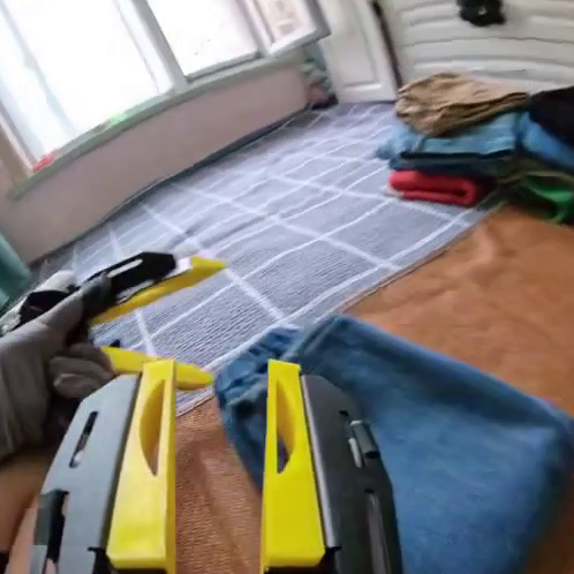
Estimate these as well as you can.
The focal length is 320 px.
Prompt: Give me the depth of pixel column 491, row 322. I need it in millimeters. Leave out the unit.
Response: 366

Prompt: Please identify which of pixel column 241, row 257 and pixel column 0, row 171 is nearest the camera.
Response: pixel column 241, row 257

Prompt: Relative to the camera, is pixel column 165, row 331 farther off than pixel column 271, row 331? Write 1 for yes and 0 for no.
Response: 1

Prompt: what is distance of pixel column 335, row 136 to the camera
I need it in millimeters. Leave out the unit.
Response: 1369

